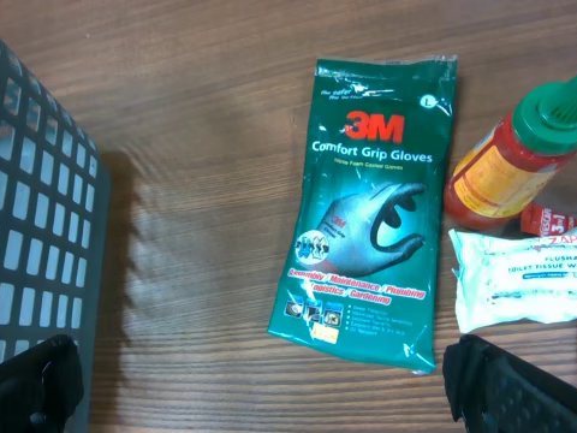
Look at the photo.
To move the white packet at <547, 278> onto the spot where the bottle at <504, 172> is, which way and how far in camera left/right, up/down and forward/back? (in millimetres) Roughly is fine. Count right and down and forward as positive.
(-57, -76, -39)
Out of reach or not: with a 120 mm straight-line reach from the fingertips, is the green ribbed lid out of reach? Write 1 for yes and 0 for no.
1
